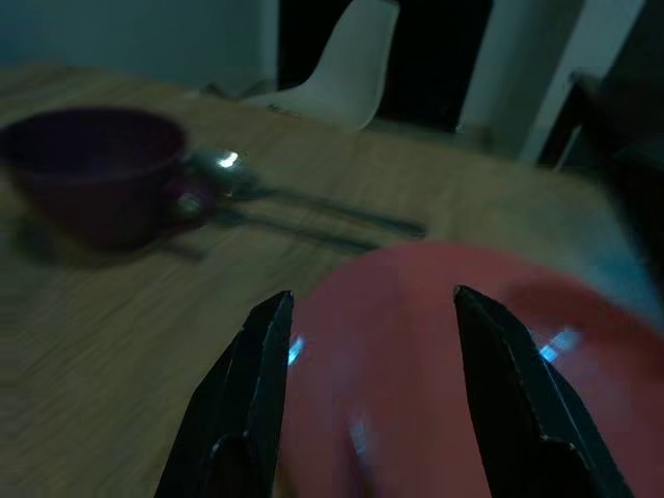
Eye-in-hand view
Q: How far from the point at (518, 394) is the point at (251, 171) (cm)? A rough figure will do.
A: Estimated: 30 cm.
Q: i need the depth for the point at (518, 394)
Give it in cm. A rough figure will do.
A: Around 7 cm.
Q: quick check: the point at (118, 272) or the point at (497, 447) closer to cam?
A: The point at (497, 447) is the nearer one.
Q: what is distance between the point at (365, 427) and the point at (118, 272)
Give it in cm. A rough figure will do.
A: I'd say 16 cm.
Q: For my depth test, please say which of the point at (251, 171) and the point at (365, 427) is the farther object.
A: Farther: the point at (251, 171)
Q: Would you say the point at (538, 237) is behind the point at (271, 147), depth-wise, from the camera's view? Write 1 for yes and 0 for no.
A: 0
